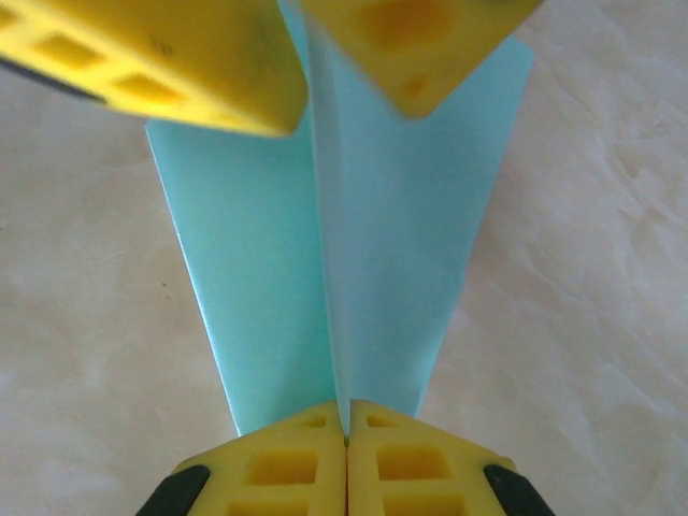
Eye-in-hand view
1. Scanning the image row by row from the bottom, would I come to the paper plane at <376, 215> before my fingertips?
no
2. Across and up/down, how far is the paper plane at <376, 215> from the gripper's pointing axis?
right 0.3 inches, up 1.3 inches
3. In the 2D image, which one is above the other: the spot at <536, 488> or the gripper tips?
the gripper tips
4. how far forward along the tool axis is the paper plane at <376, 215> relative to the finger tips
1.7 inches
